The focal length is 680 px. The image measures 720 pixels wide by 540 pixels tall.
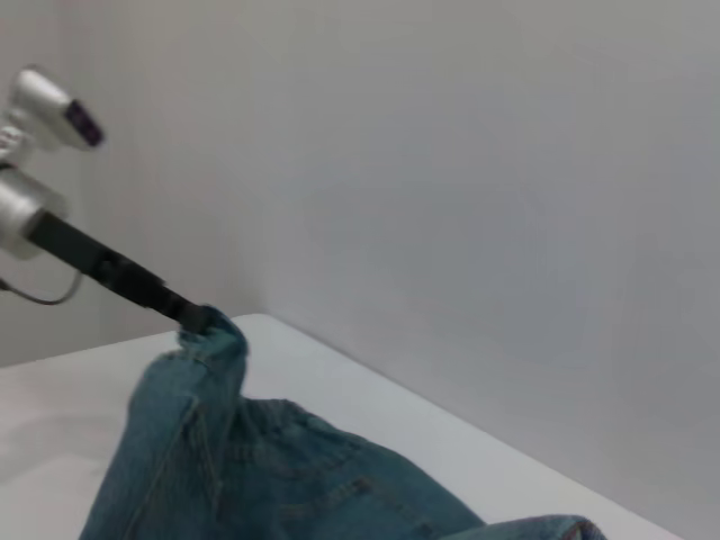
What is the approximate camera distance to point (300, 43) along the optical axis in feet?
2.63

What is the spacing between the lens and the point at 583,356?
1.809ft

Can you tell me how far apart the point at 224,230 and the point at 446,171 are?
507mm

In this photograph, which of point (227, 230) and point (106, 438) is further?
point (227, 230)

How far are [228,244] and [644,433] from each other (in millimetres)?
696

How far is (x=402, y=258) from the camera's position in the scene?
71.7 centimetres

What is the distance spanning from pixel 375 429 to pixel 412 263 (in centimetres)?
17.2

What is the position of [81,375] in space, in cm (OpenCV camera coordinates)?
(-33.2, 12.0, 79.9)

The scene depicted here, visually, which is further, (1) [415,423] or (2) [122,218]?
(2) [122,218]

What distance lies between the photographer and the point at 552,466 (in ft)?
1.95

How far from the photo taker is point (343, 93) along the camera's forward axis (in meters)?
0.75

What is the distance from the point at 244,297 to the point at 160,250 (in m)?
0.34

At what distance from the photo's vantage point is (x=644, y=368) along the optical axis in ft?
1.67

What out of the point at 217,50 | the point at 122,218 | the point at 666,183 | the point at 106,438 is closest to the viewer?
the point at 666,183

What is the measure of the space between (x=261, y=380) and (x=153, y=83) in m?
0.65

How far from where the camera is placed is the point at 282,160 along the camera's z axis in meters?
0.88

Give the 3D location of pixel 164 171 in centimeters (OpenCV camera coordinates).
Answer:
(-35.7, -17.7, 120.6)

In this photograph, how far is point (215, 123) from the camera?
1012 millimetres

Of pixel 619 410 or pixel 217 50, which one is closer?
pixel 619 410

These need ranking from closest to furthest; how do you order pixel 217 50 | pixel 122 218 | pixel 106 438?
1. pixel 106 438
2. pixel 217 50
3. pixel 122 218

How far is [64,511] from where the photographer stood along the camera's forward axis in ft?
1.77

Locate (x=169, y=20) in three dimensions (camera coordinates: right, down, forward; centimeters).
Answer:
(-30.9, -39.2, 107.3)

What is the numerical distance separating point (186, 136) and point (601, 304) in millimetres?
785
